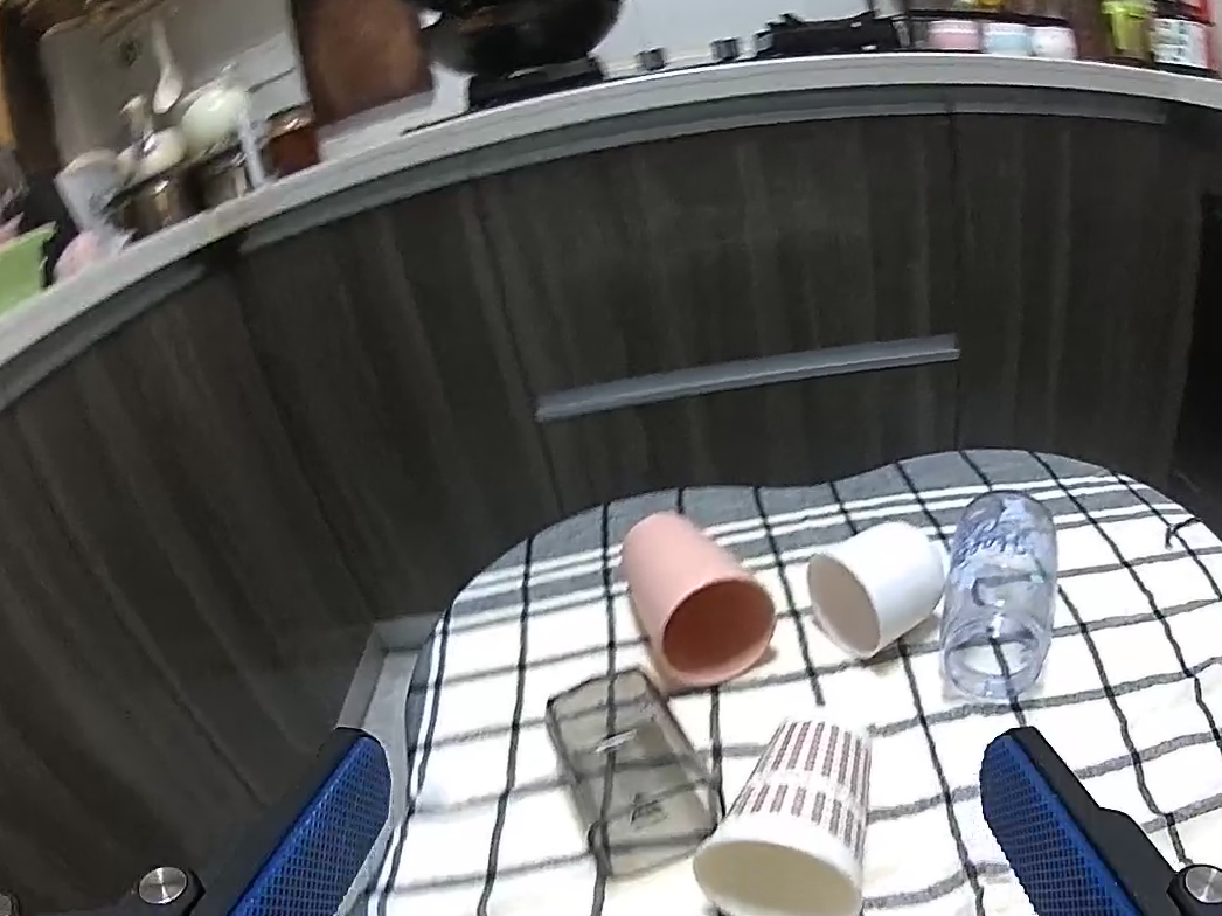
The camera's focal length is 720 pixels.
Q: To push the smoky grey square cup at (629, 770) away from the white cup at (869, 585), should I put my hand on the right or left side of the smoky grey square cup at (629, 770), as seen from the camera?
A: right
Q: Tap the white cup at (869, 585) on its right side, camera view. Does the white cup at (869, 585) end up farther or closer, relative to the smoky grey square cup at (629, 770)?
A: closer
